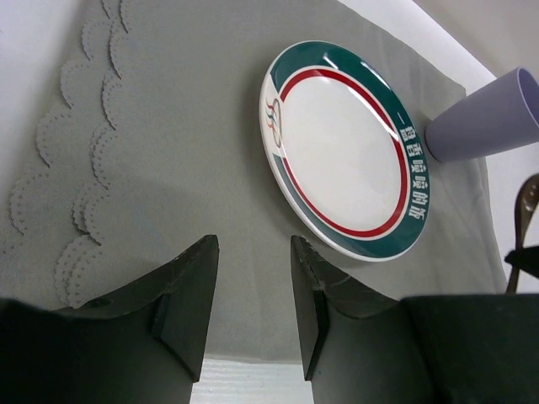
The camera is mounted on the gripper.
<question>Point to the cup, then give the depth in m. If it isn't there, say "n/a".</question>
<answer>488,118, 0.332 meters</answer>
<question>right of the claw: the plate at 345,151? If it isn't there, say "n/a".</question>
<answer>yes</answer>
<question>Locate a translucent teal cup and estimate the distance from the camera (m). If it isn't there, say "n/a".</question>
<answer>n/a</answer>
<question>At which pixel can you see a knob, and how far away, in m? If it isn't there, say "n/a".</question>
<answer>n/a</answer>
